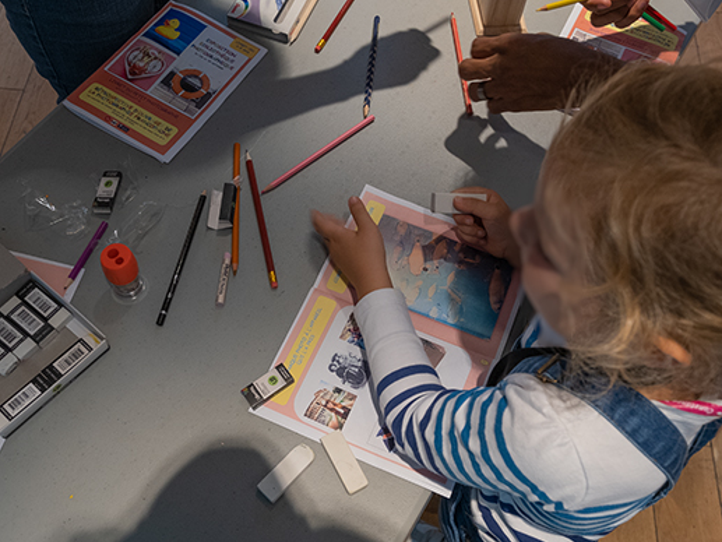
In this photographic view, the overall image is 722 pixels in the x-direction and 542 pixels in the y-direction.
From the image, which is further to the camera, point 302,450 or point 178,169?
point 178,169

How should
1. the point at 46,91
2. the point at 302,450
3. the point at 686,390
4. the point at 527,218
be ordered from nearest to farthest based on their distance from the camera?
the point at 527,218 → the point at 686,390 → the point at 302,450 → the point at 46,91

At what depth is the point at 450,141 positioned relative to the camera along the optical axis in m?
0.97

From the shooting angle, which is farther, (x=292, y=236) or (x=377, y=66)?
(x=377, y=66)

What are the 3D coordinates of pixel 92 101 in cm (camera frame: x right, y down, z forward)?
(-44, -28, 95)

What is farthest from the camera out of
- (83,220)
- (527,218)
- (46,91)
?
(46,91)

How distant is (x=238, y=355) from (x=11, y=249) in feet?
1.23

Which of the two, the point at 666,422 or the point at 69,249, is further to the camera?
the point at 69,249

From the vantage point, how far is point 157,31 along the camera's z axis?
1012 mm

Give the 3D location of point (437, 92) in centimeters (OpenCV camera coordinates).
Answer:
(14, -31, 101)

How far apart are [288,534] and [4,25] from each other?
6.73 ft

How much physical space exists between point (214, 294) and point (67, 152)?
1.15 ft

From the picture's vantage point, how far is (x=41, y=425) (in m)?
0.73

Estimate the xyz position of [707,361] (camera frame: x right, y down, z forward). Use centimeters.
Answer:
(32, 8, 54)

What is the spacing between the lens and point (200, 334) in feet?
2.61

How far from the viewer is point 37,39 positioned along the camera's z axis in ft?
3.45

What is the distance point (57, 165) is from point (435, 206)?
0.60 m

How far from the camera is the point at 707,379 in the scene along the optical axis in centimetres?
58

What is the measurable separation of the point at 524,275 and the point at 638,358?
14 centimetres

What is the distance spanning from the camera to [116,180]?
880mm

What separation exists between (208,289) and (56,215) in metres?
0.26

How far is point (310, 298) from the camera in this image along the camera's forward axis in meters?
0.83

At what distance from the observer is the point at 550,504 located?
0.65m
